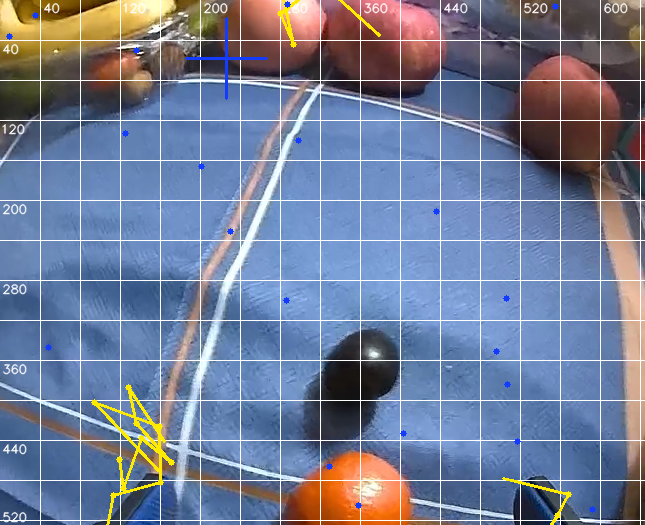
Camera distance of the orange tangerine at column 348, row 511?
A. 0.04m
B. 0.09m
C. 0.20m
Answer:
B
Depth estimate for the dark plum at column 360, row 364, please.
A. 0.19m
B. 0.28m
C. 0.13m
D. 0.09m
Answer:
C
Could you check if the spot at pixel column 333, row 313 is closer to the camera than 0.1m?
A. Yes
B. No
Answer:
B
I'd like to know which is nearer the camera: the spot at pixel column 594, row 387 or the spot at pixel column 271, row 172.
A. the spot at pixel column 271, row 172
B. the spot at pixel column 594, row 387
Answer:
B
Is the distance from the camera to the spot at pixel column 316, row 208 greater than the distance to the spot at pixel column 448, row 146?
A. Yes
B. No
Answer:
B
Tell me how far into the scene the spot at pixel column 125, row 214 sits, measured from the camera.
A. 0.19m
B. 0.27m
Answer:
A
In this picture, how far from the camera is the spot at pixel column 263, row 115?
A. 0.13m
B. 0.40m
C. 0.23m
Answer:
C
